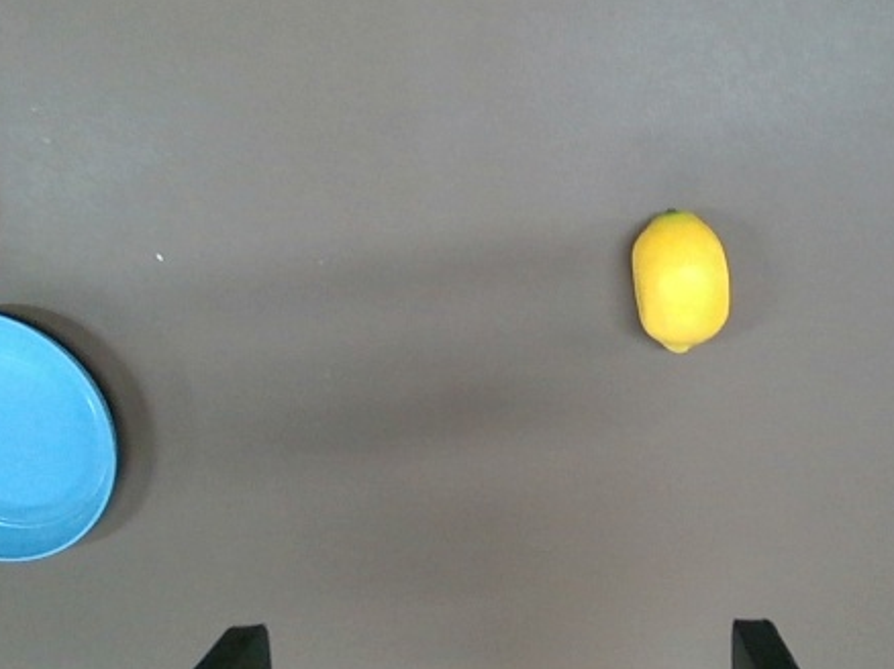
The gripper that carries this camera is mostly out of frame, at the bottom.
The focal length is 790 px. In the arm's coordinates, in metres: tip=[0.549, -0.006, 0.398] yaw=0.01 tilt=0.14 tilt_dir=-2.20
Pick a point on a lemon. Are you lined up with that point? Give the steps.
Lemon: at (678, 255)
Spot straight below the gripper: (581, 303)
Gap right in the image ~ 0.063 m
Gap up in the image ~ 0.038 m
Image right, in the arm's axes = (cos(yaw), sin(yaw)) = (cos(0.01), sin(0.01)) = (1.000, 0.010)
Image up, in the arm's axes = (-sin(yaw), cos(yaw)) = (-0.010, 1.000)
Move = gap right * image right + gap up * image up = 0.063 * (1.000, 0.010) + 0.038 * (-0.010, 1.000) = (0.063, 0.039) m
Target = tip + move = (0.549, -0.006) + (0.063, 0.039) = (0.612, 0.033) m
Distance to move = sqrt(0.063**2 + 0.039**2) = 0.074 m
Lined up (within 0.02 m)? 0.074 >= 0.02, so no
